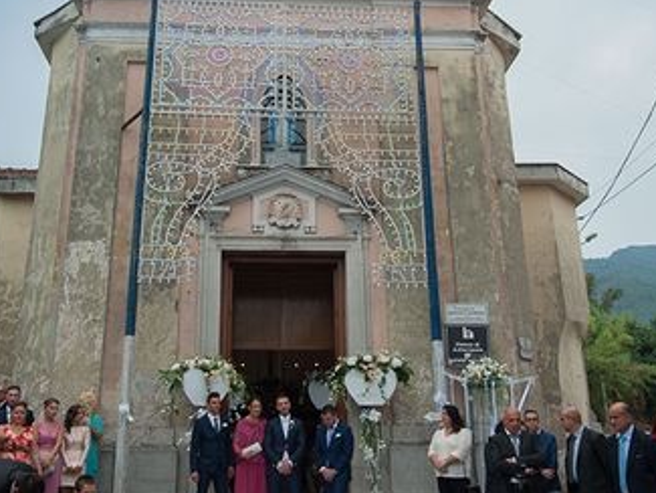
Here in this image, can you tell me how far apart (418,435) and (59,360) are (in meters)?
5.23

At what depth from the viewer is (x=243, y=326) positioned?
40.4 ft

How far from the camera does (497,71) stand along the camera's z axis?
14.4 meters

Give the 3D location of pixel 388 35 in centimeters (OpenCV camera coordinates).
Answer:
(102, -360, 1264)

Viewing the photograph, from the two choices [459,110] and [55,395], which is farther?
[459,110]

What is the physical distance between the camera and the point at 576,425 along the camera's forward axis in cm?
817

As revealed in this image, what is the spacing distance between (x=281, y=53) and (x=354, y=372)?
5407mm

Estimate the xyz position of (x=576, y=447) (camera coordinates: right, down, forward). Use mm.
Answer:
(2510, 2026, 7861)

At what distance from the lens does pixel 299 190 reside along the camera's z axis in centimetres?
1201

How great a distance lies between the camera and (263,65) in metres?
12.4

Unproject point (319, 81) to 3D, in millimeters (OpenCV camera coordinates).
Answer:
(-147, -2755, 12378)

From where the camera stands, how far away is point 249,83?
482 inches

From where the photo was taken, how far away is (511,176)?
13086 mm

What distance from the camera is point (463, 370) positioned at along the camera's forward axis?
11.0 m

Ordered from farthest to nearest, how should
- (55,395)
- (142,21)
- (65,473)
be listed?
(142,21) → (55,395) → (65,473)

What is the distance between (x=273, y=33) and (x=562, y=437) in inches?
326

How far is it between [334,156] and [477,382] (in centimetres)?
416

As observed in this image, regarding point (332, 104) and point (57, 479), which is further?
point (332, 104)

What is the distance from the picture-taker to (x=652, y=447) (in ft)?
23.0

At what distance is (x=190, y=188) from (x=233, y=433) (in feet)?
12.8

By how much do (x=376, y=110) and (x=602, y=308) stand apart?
45138mm

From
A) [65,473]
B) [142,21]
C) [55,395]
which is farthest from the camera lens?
[142,21]

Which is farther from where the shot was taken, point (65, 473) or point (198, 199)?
point (198, 199)
